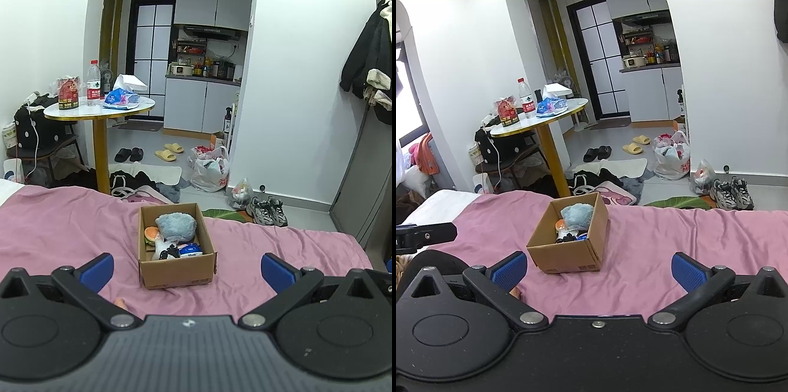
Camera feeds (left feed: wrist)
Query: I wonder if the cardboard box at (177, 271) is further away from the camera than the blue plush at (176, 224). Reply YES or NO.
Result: NO
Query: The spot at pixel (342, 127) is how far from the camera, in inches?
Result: 51.5 inches
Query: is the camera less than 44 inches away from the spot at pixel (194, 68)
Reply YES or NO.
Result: NO
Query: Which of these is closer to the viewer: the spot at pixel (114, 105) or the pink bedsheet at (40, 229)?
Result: the pink bedsheet at (40, 229)
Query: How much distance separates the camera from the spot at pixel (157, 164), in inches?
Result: 79.9 inches
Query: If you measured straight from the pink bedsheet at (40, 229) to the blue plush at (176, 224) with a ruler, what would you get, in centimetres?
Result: 41.9 centimetres
